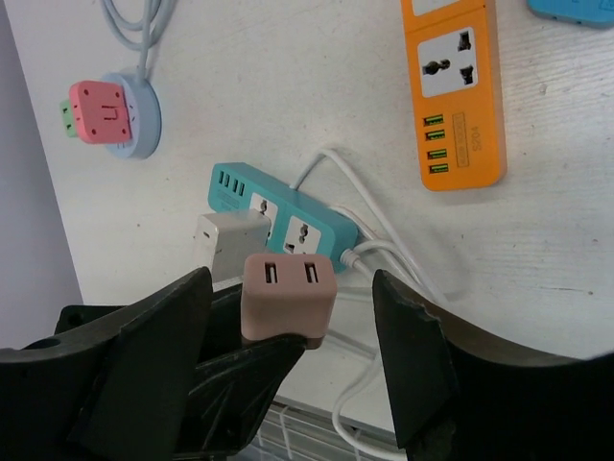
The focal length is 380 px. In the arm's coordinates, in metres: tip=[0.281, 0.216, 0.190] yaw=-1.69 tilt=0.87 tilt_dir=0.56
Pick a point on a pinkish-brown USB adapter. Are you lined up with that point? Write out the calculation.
Pinkish-brown USB adapter: pixel (289, 295)
Spot straight below the gripper: (329, 260)
Gap right in the picture ≈ -0.005 m
Gap up in the picture ≈ -0.011 m
Picture right, in the arm's axes = (cos(yaw), sin(yaw)) = (cos(-1.69), sin(-1.69)) = (-0.119, -0.993)
Picture up, in the arm's axes = (-sin(yaw), cos(yaw)) = (0.993, -0.119)
Move = gap right × picture right + gap up × picture up = -0.005 × (-0.119, -0.993) + (-0.011) × (0.993, -0.119) = (-0.010, 0.006) m
Goal = tip + move = (0.281, 0.216) + (-0.010, 0.006) = (0.271, 0.222) m
Length of the move = √((-0.010)² + 0.006²) = 0.012 m
Lined up (within 0.02 m)? 0.012 < 0.02, so yes
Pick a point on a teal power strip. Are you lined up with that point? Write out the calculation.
Teal power strip: pixel (305, 226)
Spot straight below the gripper: (329, 260)
Gap right in the picture ≈ -0.094 m
Gap up in the picture ≈ -0.016 m, after correcting for the viewing angle (in raw pixels, the point is above the landing spot)
Picture right, in the arm's axes = (cos(yaw), sin(yaw)) = (cos(-1.69), sin(-1.69)) = (-0.119, -0.993)
Picture up, in the arm's axes = (-sin(yaw), cos(yaw)) = (0.993, -0.119)
Move = gap right × picture right + gap up × picture up = -0.094 × (-0.119, -0.993) + (-0.016) × (0.993, -0.119) = (-0.005, 0.095) m
Goal = tip + move = (0.281, 0.216) + (-0.005, 0.095) = (0.276, 0.311) m
Length of the move = √((-0.005)² + 0.095²) = 0.095 m
Lined up (within 0.02 m)? 0.095 ≥ 0.02, so no
